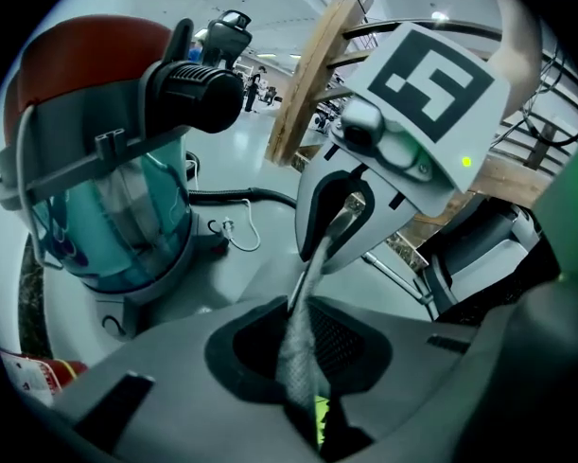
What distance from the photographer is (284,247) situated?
0.479 m

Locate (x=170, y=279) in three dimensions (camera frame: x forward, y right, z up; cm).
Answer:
(23.5, -24.0, -9.9)

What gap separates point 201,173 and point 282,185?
1.338 ft

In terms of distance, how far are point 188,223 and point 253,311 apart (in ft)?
0.978

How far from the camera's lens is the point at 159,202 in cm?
16.4

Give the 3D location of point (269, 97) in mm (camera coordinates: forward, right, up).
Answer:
(3215, -595, 3882)

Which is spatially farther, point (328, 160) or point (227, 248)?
point (227, 248)

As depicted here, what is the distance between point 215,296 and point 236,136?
4.151 ft

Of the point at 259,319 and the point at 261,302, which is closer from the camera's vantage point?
the point at 259,319

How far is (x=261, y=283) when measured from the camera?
370mm

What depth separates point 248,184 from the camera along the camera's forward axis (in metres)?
0.646

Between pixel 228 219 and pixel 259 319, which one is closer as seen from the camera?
pixel 259 319

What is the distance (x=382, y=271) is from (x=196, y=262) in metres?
0.718

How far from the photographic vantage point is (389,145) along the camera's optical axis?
0.071 m

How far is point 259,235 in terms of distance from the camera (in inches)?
18.68

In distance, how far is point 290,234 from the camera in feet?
1.738

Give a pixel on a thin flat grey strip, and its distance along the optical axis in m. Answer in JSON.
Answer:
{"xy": [307, 280], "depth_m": 0.118}

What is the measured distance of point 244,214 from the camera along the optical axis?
1.669 feet

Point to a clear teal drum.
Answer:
(95, 204)
